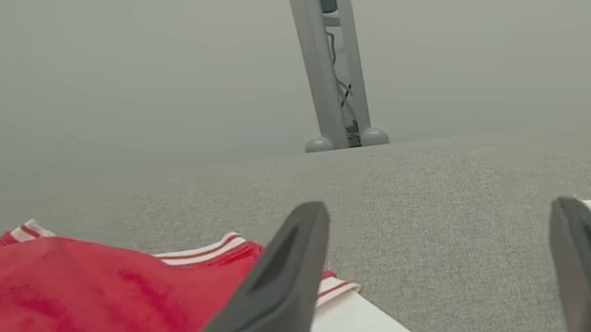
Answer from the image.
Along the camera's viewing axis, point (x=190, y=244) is 38.2 cm out.
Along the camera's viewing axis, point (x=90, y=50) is 75.9 cm out.
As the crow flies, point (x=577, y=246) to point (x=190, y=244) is 32.0 cm.
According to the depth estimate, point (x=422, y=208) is 36.4 cm from the camera.
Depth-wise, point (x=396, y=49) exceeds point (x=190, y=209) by 28.5 cm.
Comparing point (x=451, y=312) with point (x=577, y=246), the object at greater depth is point (x=451, y=312).
